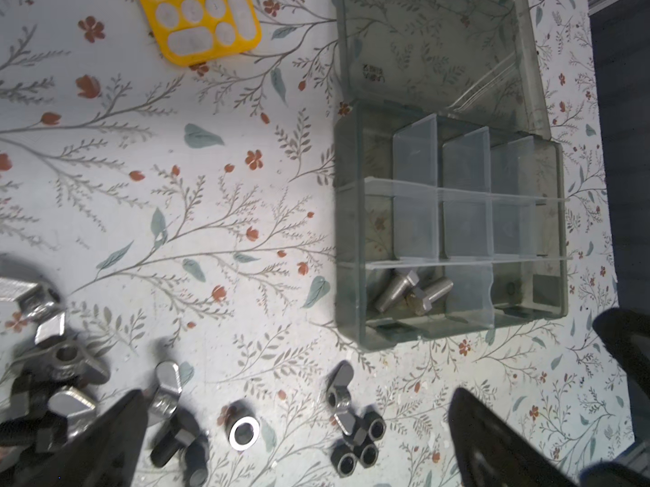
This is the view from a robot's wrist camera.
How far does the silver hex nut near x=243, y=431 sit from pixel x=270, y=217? 6.5 in
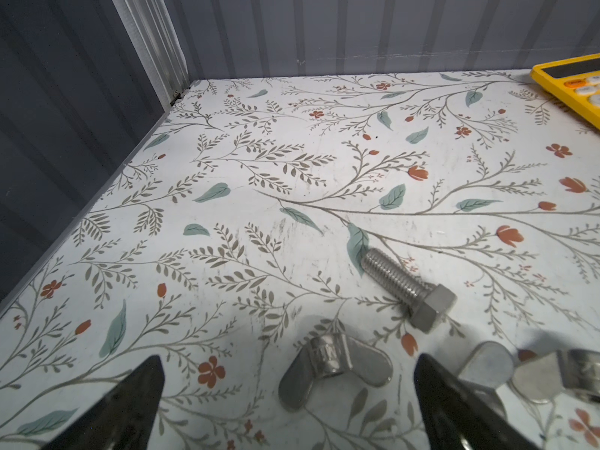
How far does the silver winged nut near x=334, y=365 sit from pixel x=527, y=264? 5.3 in
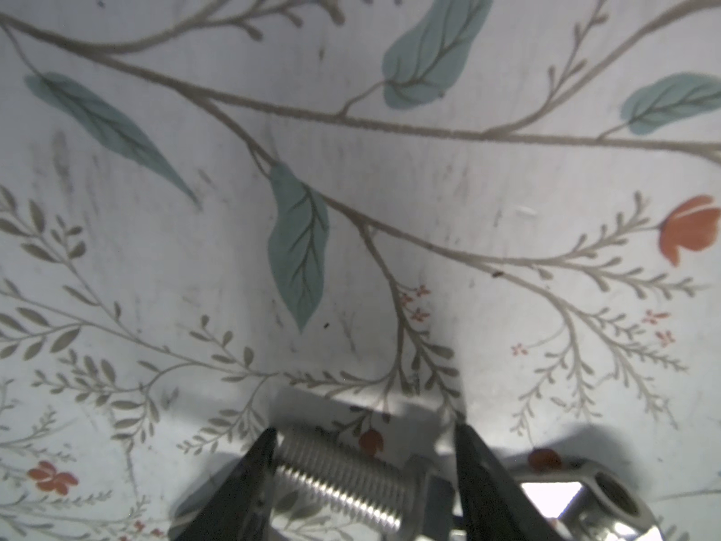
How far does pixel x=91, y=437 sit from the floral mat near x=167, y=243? 2.7 in
